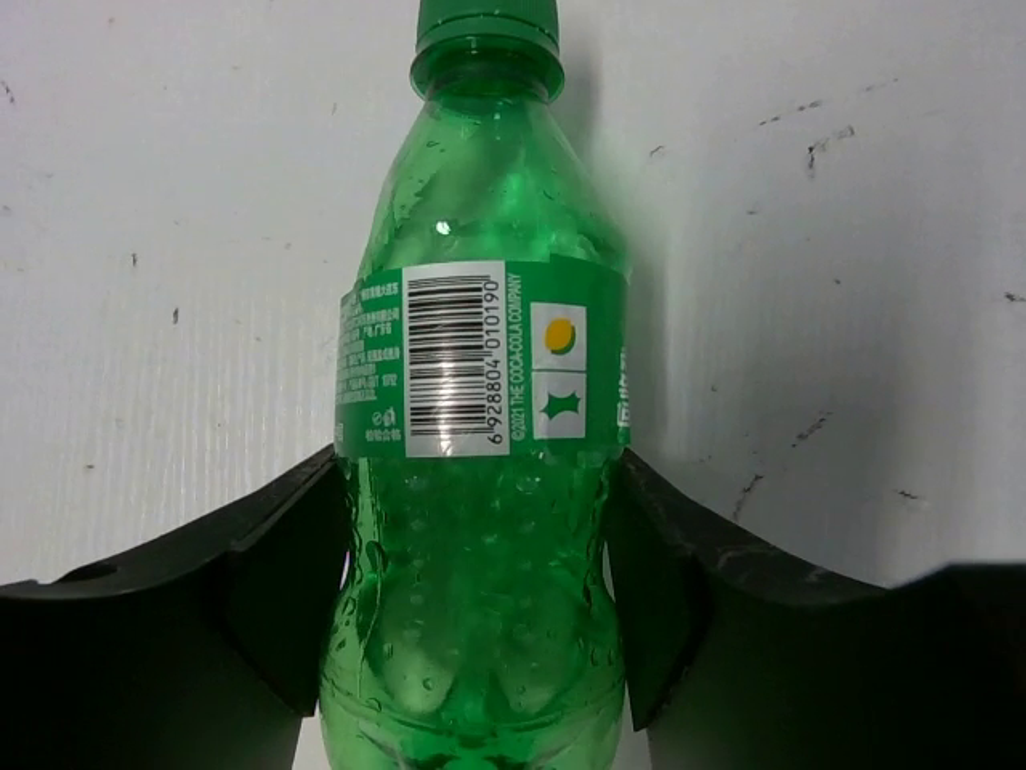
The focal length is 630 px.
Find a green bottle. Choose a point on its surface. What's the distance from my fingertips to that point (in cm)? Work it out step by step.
Where the fingertips would meet: at (478, 462), depth ≈ 14.9 cm
Green bottle: at (472, 653), depth ≈ 10.0 cm
Forward = object depth - fingertip depth = 10.0 - 14.9 = -4.9 cm
Right of the fingertips ≈ 0.1 cm
Down from the fingertips ≈ 2.5 cm
Total distance = sqrt(forward^2 + right^2 + down^2) = sqrt((-4.9)^2 + 0.1^2 + 2.5^2) = 5.5 cm
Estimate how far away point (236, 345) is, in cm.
17.4
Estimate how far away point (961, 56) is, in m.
0.145
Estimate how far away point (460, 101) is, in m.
0.120
